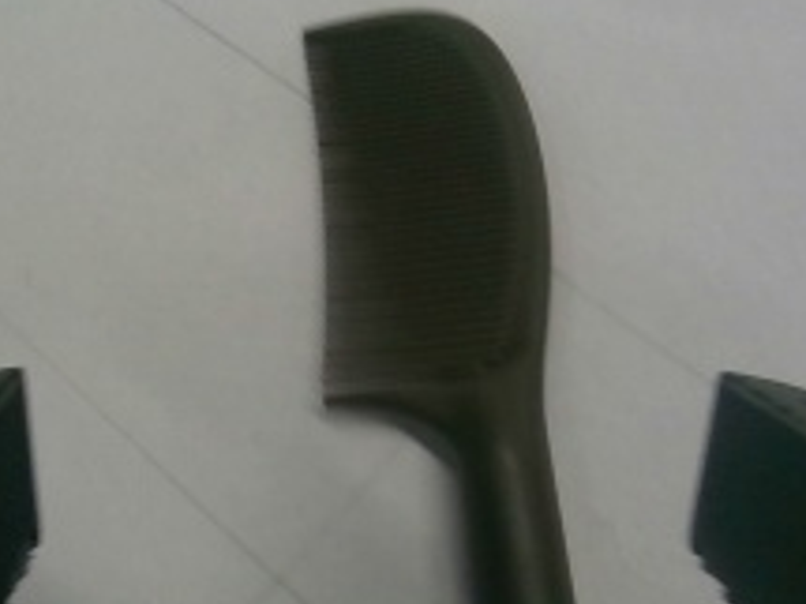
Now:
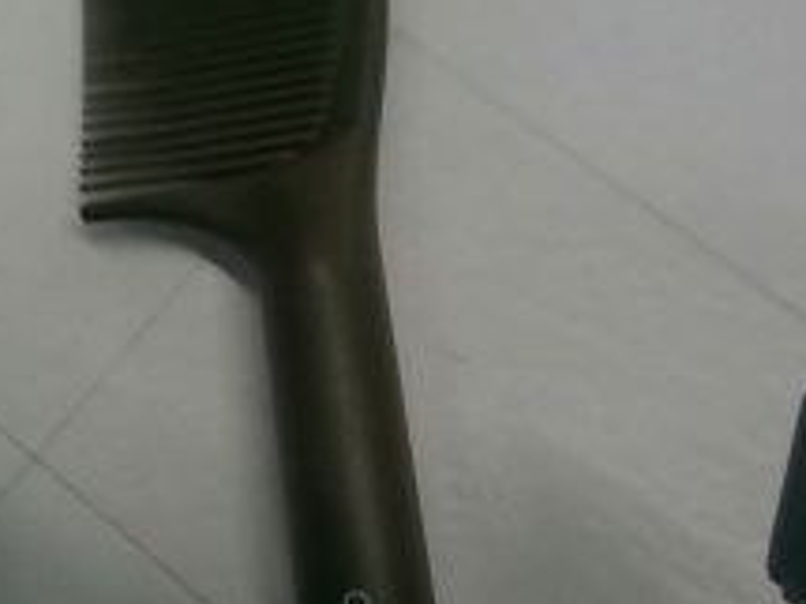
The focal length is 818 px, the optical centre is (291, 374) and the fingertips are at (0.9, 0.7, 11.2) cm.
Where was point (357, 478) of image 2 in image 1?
out of view
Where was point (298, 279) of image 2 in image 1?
[490, 461]
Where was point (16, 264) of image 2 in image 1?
[268, 433]
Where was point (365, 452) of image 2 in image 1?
[540, 593]
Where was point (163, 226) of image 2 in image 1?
[380, 411]
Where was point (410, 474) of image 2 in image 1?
out of view
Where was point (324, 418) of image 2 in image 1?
[509, 566]
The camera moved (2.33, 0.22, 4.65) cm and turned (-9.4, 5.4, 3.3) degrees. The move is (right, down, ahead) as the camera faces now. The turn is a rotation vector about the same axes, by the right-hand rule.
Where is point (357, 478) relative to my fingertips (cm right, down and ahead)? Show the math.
In image 1: out of view, so can't triangulate
Depth ≈ 11.6 cm
Right of the camera = (x - centre x) · depth / focal length = (357 - 291) · 11.6 / 818 = 0.9 cm
Down from the camera = (y - centre y) · depth / focal length = (478 - 374) · 11.6 / 818 = 1.5 cm
Offset = (right, down, depth) - fingertips = (0.9, 1.5, 11.6) - (0.9, 0.7, 11.2) = (0.0, 0.8, 0.4) cm
Between the fingers? yes
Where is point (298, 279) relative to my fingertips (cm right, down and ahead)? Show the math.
In image 1: (490, 461)
Lens distortion: small
With the camera's turn undone = (490, 461) rotated by (9.4, -5.4, -3.3) degrees = (410, 317)
Parallax in x = 410 - 298 = 112 px
Pixels from centre = 410 - 291 = 119 px
Depth = (focal length · move right - pixels from centre · move ahead) / parallax = (818 · 2.33 - 119 · 4.65) / 112 = (1905.94 - 553.35) / 112 = 1352.59 / 112 = 12.1 cm
Right of the camera = (x - centre x) · depth / focal length = (298 - 291) · 12.1 / 818 = 0.1 cm
Down from the camera = (y - centre y) · depth / focal length = (279 - 374) · 12.1 / 818 = -1.4 cm
Offset = (right, down, depth) - fingertips = (0.1, -1.4, 12.1) - (0.9, 0.7, 11.2) = (-0.8, -2.1, 0.9) cm
Between the fingers? maybe
